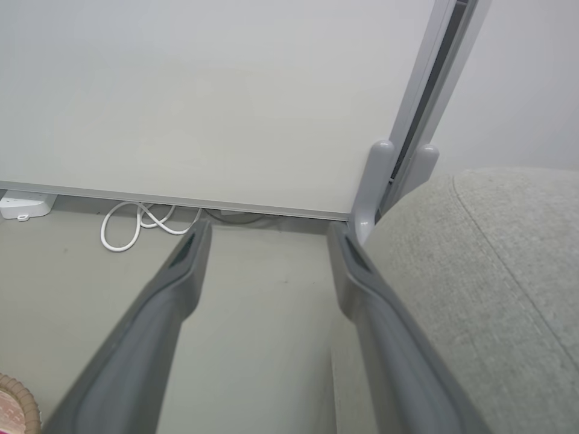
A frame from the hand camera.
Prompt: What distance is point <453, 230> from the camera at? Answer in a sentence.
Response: The estimated depth of point <453, 230> from the camera is 7.6 in.

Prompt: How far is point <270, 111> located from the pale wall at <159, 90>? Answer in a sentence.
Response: The distance separating point <270, 111> and the pale wall at <159, 90> is roughly 7.0 in.

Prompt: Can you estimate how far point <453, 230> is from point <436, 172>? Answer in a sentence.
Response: Going straight from point <436, 172> to point <453, 230> covers 15.9 in.

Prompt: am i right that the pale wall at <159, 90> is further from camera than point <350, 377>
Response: Yep

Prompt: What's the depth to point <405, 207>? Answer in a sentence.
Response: Point <405, 207> sits 10.2 in from the camera.

